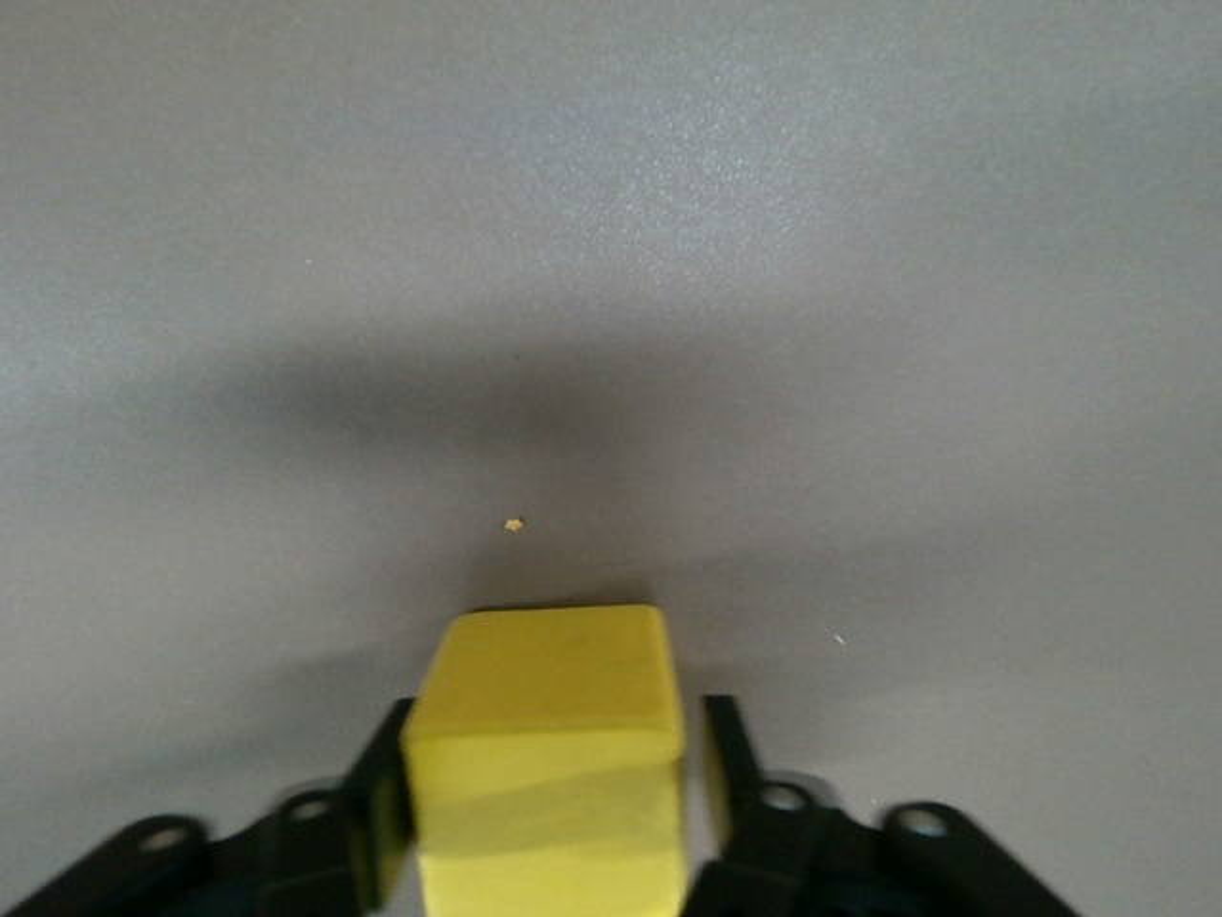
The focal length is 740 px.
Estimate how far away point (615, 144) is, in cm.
14.2
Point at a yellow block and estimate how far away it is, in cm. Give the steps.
Pixel: (545, 726)
Edges: (410, 767), (681, 760)
Size in the image = √((681 - 410)² + (767 - 760)²) = 271 px
Actual size ≈ 4.5 cm
Distance from the camera = focal length × actual size / size in the image = 740 × 4.5 / 271 = 12.3 cm
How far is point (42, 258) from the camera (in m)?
0.14
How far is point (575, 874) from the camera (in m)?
0.13
